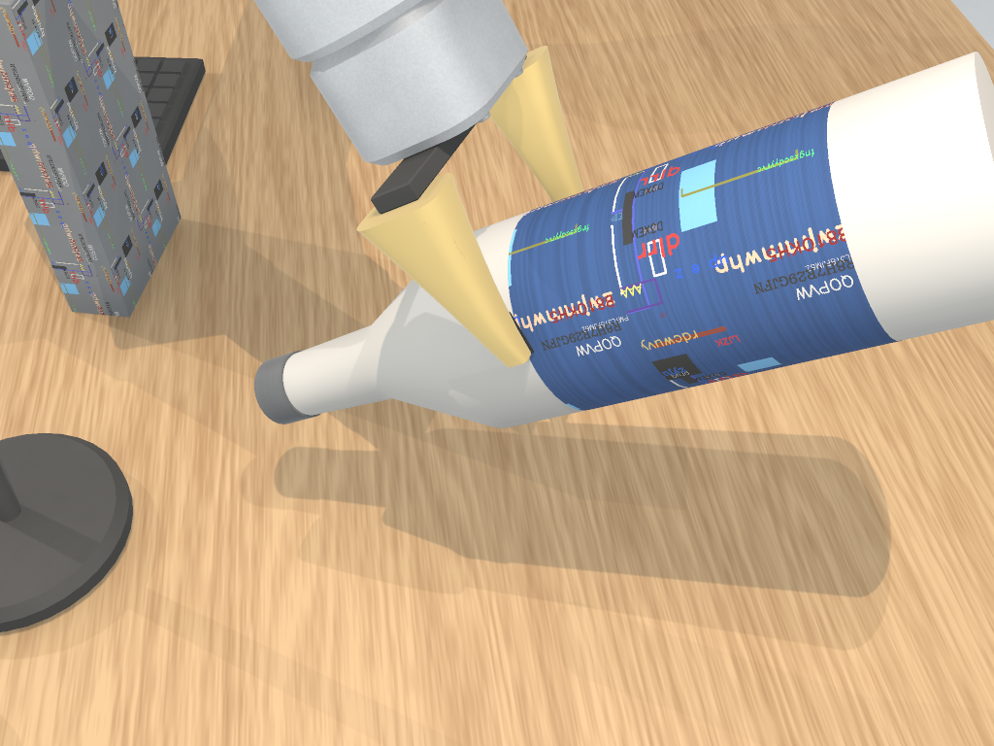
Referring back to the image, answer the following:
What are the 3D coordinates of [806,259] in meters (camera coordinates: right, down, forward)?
(0.088, -0.032, 0.288)

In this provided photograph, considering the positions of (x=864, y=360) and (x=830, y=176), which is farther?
(x=864, y=360)

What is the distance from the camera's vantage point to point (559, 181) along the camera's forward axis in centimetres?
38.5

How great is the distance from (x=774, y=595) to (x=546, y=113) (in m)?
0.26

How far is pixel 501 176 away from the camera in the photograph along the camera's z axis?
70.4 cm

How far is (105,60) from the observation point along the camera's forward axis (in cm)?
55.0

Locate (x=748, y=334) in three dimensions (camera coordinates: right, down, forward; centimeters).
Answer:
(7.6, -1.2, 30.8)

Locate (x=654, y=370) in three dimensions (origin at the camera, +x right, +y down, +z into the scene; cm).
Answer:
(5.1, -0.1, 33.0)

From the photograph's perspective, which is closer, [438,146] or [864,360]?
[438,146]

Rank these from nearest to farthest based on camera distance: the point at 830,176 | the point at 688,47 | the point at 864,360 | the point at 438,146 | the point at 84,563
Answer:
the point at 830,176 < the point at 438,146 < the point at 84,563 < the point at 864,360 < the point at 688,47

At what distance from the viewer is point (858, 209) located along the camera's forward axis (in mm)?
278

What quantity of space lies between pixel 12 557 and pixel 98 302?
0.585 feet

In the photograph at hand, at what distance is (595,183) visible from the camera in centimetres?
70.0

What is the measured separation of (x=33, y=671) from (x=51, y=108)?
0.887 feet

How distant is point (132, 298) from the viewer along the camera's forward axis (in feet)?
2.01

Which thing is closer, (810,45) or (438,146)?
(438,146)

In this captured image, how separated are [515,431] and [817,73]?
0.43 metres

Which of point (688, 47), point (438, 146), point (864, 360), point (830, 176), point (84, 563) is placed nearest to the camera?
point (830, 176)

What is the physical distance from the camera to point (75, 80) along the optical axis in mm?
521

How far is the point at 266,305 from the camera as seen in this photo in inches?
24.41

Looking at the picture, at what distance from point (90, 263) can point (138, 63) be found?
25.3 centimetres

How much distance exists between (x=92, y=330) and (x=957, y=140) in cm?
49.8

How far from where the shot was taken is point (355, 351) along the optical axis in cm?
40.9
